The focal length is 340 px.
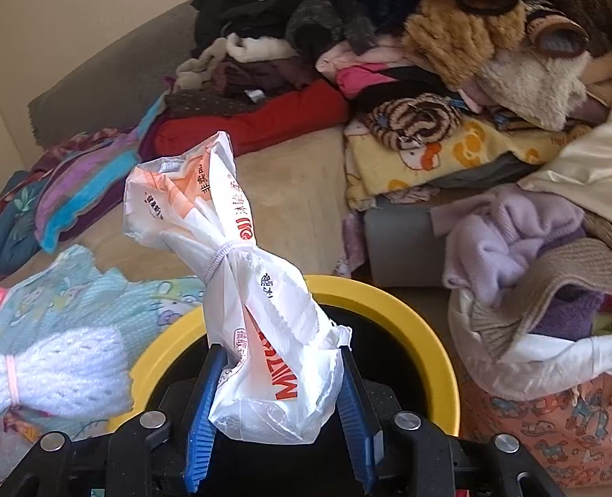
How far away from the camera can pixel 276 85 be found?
0.87 meters

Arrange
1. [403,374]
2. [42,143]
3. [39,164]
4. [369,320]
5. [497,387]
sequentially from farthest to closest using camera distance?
[42,143], [39,164], [497,387], [369,320], [403,374]

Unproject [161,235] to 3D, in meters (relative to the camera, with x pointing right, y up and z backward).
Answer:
(-0.074, 0.007, -0.164)

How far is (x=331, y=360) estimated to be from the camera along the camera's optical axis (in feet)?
0.32

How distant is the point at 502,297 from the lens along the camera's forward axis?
423 millimetres

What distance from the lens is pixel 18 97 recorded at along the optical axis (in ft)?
6.02

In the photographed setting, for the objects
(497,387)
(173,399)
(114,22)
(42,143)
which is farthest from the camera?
(42,143)

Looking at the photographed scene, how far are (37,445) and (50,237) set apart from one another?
82.6 centimetres

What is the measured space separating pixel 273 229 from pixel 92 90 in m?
1.71

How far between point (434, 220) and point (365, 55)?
16.34 inches

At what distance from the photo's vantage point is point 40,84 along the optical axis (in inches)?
68.51

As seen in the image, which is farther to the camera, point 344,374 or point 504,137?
point 504,137

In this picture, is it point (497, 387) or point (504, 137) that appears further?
point (504, 137)

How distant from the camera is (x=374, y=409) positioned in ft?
0.27

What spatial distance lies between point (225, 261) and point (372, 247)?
737 millimetres

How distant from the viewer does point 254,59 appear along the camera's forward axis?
0.83 m

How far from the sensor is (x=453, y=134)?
0.69 m

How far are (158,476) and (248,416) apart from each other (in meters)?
0.04

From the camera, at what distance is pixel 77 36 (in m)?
1.49

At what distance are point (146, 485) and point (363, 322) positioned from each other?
25.6cm

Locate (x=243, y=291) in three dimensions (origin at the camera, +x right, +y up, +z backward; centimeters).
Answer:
(-2.2, -1.5, -12.0)

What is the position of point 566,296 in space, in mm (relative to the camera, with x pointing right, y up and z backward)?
(334, -53, -338)

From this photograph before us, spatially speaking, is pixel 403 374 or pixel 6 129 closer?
pixel 403 374
